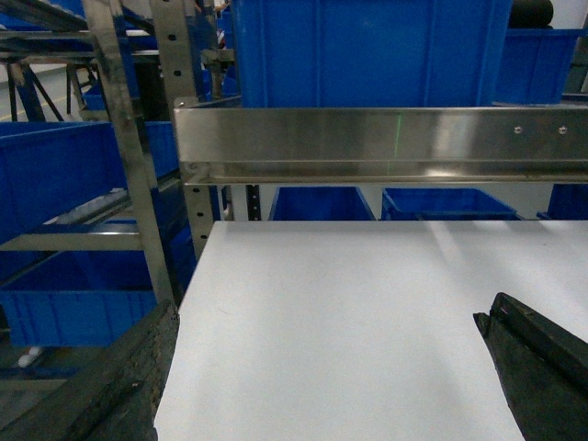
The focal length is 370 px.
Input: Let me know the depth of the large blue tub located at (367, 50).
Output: 45.5 cm
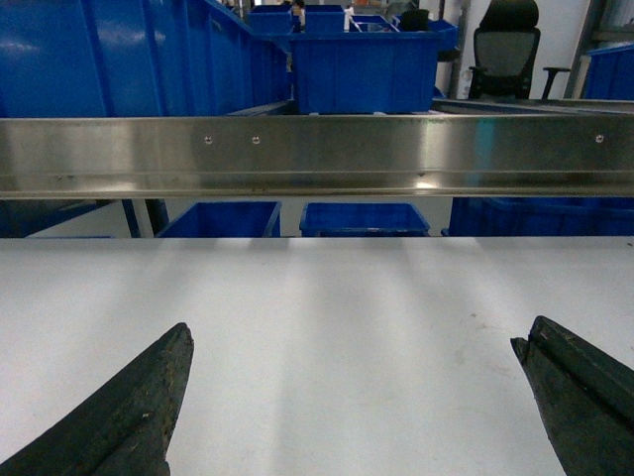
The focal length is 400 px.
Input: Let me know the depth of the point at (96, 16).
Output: 43.7 cm
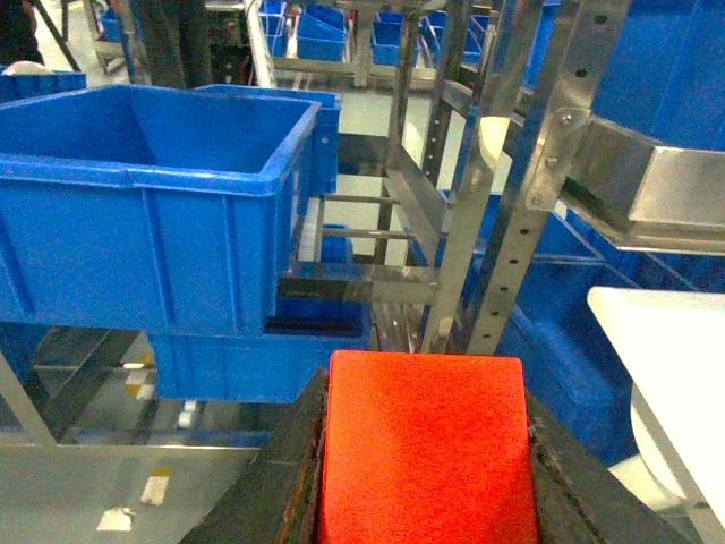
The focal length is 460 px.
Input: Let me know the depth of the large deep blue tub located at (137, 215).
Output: 38.1 cm
